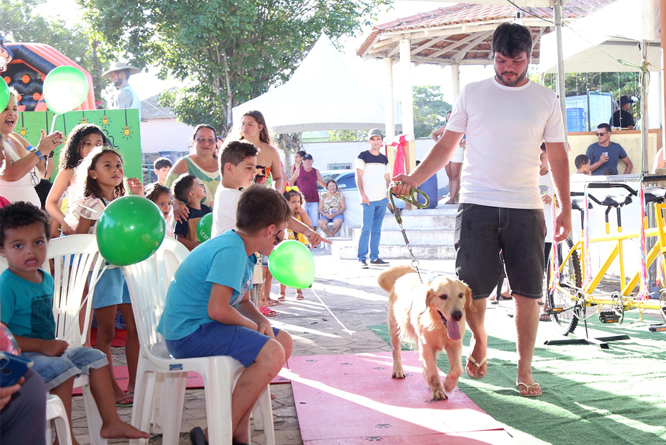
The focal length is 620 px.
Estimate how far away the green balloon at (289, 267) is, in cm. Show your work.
Edges: (292, 240), (292, 287)
Physical span ~ 29.2 cm
Span in pixels = 287 - 240 = 47 px
Depth = focal length * physical span / span in pixels = 620 * 29.2 / 47 = 385.2 cm
